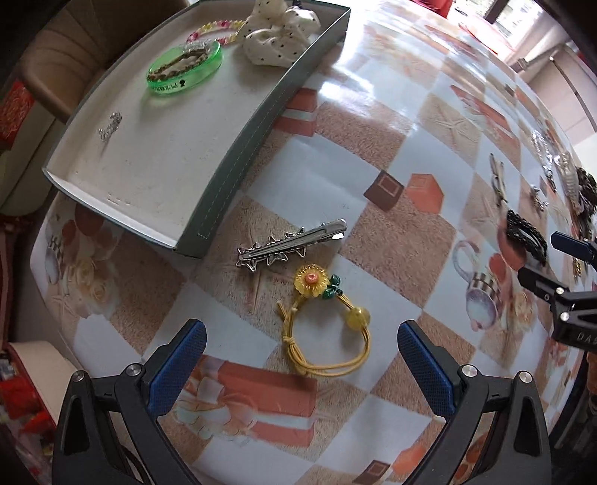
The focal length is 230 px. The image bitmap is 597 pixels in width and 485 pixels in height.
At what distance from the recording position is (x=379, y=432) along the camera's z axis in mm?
116

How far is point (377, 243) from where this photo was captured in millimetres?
133

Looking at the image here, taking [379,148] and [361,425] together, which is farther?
[379,148]

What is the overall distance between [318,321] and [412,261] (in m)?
0.069

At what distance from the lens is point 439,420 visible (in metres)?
0.117

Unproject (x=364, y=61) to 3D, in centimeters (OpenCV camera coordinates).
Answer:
(6.1, -18.7, 15.7)

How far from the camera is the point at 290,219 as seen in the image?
0.134 m

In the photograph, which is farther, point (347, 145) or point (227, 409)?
point (347, 145)

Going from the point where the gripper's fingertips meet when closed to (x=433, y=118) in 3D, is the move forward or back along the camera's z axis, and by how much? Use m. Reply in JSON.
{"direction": "forward", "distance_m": 0.019}

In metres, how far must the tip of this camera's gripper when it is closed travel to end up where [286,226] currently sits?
0.052

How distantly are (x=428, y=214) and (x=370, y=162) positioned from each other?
2.09 inches

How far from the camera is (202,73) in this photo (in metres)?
0.135

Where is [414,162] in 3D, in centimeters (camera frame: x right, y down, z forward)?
(8.2, -6.7, 14.2)

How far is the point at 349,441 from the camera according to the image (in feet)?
0.372

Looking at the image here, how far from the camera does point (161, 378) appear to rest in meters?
0.062

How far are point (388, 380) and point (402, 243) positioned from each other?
8.8cm

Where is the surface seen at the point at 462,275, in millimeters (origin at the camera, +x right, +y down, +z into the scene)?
(113, 15, 132)

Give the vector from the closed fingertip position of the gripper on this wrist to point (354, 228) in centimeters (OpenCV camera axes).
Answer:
(3.2, -5.1, 0.4)

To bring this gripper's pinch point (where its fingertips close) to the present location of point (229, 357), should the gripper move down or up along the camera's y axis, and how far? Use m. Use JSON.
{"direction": "down", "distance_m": 0.025}

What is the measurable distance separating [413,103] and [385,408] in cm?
23.8

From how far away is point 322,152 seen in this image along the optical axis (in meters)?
0.140

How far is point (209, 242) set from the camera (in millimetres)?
127

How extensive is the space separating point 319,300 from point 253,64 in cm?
19.9

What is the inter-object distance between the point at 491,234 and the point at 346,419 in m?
0.175
